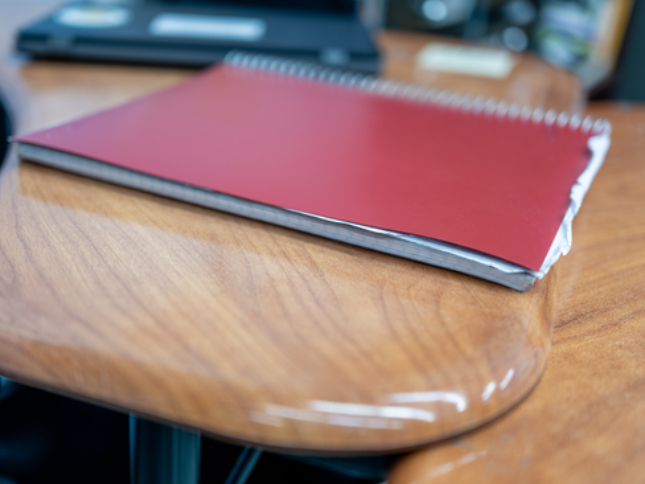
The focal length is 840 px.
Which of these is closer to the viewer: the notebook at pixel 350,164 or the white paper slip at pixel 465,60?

That's the notebook.

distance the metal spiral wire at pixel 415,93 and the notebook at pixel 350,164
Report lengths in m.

Close to 0.135 m.

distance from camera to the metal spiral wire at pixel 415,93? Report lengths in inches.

I'd estimate 20.2 in.

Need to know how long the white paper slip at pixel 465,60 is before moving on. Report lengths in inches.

I'd say 3.3 in.

